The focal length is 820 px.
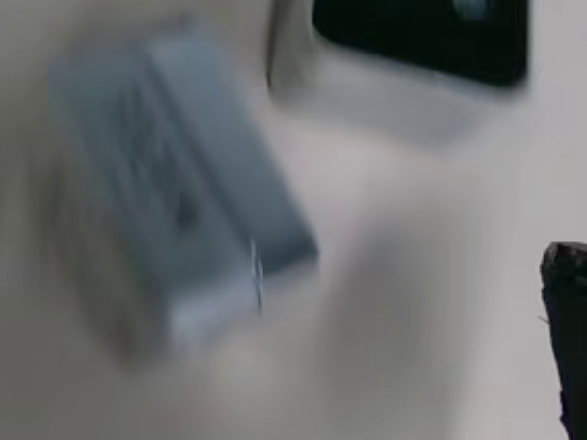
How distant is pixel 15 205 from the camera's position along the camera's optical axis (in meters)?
0.132

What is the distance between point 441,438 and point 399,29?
0.229 ft

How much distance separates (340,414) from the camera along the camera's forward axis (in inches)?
5.36

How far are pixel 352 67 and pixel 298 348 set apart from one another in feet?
0.160

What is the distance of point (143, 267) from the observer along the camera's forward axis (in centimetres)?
11.0

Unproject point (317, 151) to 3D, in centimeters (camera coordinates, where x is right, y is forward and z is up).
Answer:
(0.4, 15.4, 1.3)

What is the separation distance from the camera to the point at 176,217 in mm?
113

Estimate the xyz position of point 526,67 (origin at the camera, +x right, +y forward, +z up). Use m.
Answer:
(0.041, 0.156, 0.028)

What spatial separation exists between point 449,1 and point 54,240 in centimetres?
8.2

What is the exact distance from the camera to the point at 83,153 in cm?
11.3

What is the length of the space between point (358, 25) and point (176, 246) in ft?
0.186

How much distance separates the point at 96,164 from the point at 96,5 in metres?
0.051

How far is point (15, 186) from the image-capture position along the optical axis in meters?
0.134

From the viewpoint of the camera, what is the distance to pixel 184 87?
12.2 centimetres

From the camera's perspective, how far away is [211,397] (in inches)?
5.15

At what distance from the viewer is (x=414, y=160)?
0.523 ft

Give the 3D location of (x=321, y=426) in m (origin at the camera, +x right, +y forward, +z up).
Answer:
(0.004, 0.135, -0.033)
